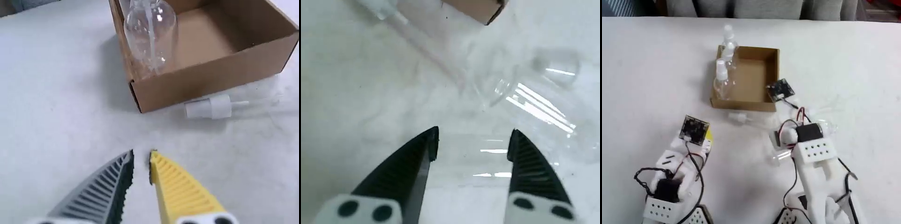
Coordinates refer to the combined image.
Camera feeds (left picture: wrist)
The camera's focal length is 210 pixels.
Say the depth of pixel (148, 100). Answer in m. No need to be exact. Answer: Approximately 0.21 m.
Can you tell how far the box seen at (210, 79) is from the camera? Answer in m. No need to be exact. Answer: I'd say 0.21 m.
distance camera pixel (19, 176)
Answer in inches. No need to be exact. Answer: Maybe 8 in.
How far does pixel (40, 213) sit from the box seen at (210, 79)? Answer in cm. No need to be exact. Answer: Roughly 20 cm in a straight line.
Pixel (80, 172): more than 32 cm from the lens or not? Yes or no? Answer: No
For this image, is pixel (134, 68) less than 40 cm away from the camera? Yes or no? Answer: Yes
